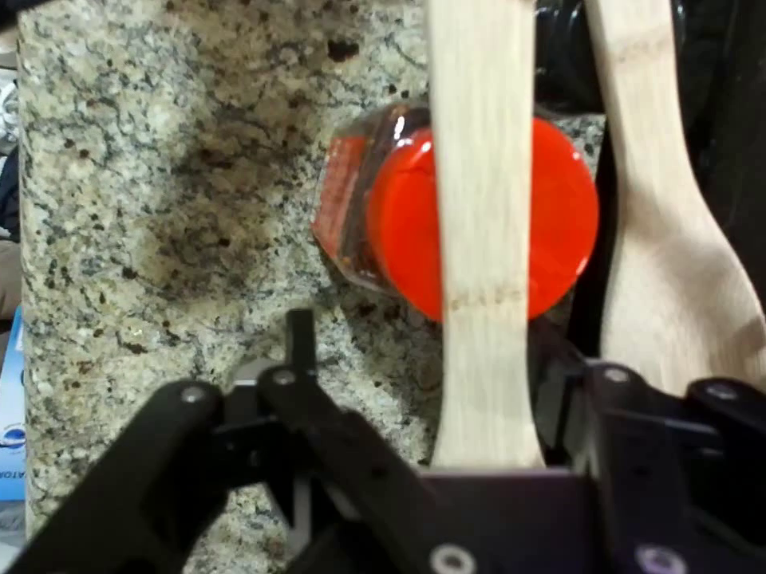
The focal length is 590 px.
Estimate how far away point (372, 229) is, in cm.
15.4
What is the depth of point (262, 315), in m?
0.296
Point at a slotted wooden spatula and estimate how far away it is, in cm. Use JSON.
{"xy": [479, 29], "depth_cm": 12.5}
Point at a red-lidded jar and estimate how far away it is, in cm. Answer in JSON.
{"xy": [377, 218], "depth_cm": 14.8}
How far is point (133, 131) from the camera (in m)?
0.272
